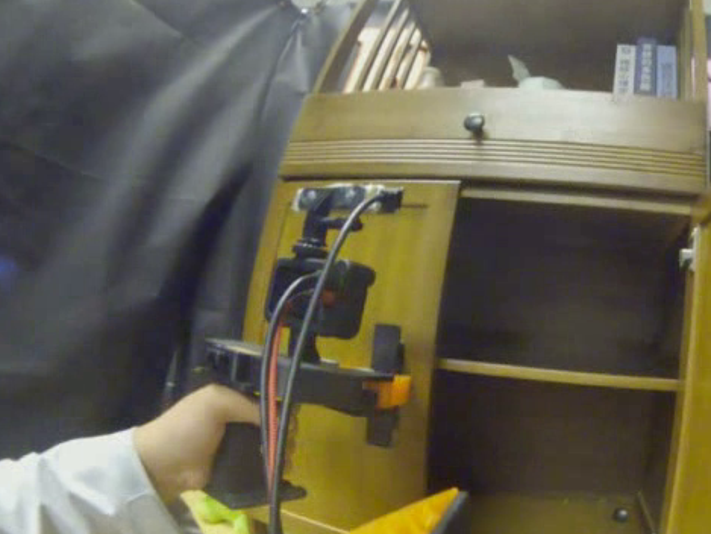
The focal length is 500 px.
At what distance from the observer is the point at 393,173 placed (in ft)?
2.069

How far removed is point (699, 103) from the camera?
484mm

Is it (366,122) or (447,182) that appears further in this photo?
(366,122)

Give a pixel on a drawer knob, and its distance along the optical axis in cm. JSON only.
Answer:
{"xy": [475, 126], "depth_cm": 58.4}

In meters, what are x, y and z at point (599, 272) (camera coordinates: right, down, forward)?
(0.462, 0.009, 0.838)

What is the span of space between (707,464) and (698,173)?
384mm

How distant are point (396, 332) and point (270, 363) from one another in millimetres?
277

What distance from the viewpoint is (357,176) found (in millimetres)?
658

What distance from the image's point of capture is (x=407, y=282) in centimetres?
59.1

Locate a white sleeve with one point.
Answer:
[32, 519]

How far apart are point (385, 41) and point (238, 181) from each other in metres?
0.481

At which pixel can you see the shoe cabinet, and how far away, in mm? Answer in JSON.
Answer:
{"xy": [532, 147], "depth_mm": 562}

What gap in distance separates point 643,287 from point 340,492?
0.681 meters

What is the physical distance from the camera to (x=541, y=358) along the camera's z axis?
0.857 m

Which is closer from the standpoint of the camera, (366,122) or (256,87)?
(366,122)

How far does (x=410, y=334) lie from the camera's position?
1.882 ft

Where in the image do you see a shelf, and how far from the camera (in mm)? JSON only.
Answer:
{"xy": [555, 375], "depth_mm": 511}

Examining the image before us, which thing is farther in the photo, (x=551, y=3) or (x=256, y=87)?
(x=256, y=87)

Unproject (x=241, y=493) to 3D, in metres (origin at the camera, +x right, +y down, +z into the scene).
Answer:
(-0.096, 0.163, 0.299)

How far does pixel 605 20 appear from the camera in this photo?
842mm

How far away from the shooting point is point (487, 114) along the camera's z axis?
1.989 ft
